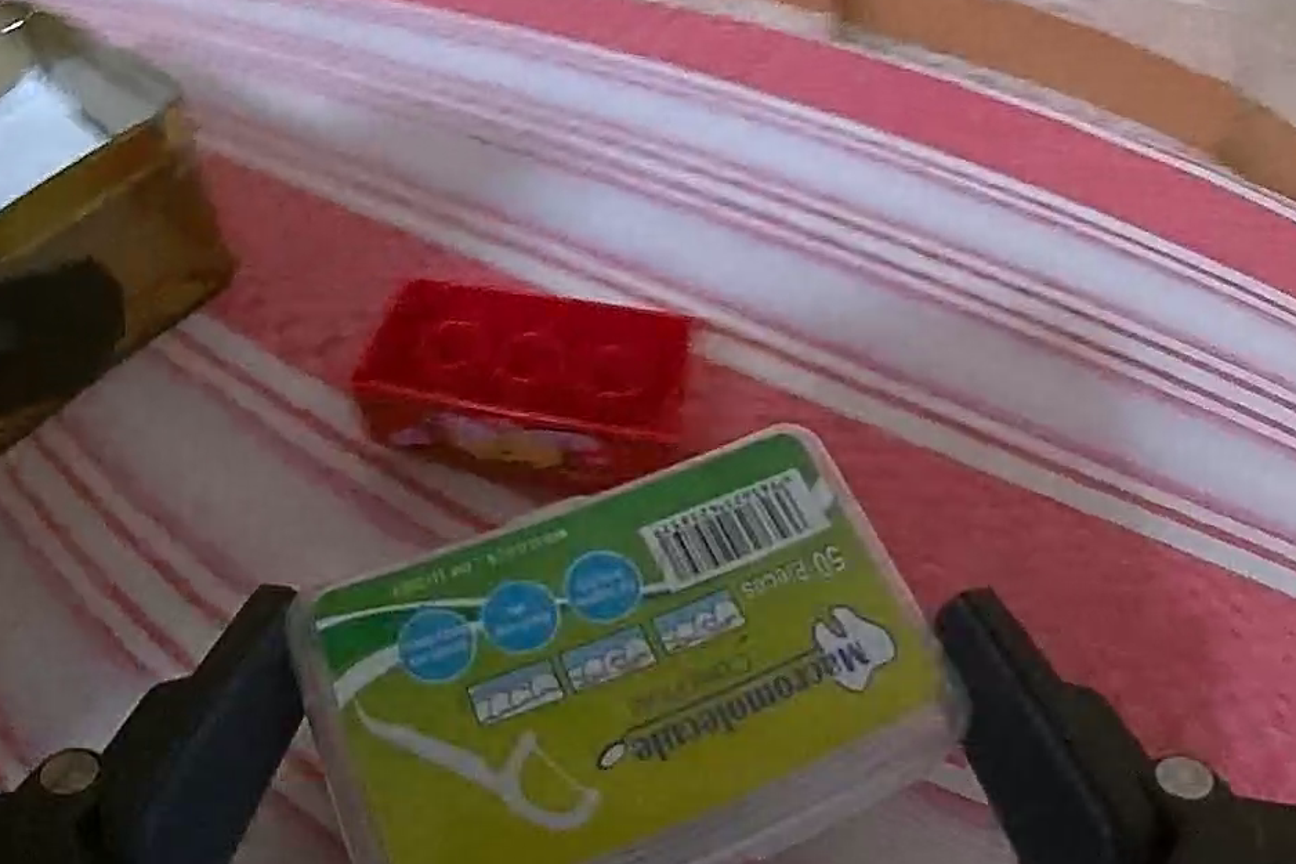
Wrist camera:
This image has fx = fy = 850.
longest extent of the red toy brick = 2.5 in.
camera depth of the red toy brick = 6.1 in.
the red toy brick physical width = 1.4 in.
